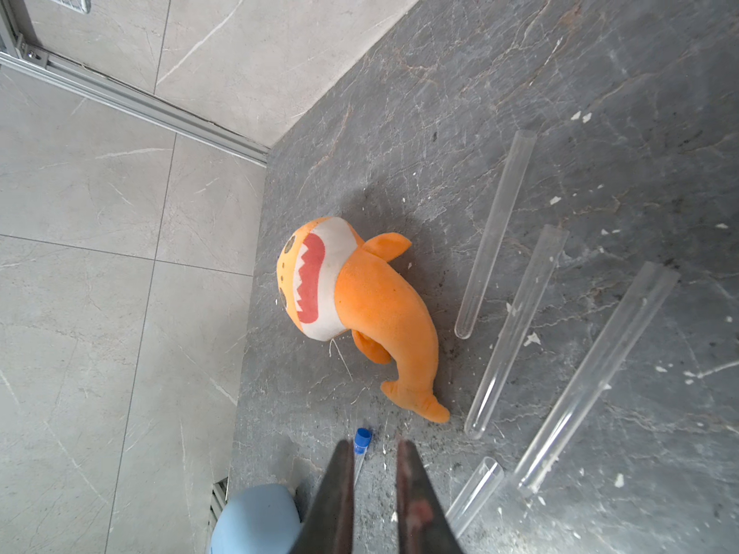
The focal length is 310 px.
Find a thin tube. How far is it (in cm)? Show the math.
Location: (653, 283)
Opposite edges: (518, 487), (664, 267)
Span in the image = sqrt((664 - 518)^2 + (487 - 267)^2) = 264 px
Physical span: about 15.0 cm
Distance = focal length * physical span / span in the image = 310 * 15.0 / 264 = 17.6 cm
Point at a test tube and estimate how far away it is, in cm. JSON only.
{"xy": [524, 137], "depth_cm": 23.1}
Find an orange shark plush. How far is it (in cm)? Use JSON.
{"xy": [342, 289], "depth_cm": 26.8}
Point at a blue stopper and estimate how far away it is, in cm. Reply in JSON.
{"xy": [364, 435], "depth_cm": 31.8}
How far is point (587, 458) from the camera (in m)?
0.18
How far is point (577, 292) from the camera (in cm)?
19.2
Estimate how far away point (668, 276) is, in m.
0.16
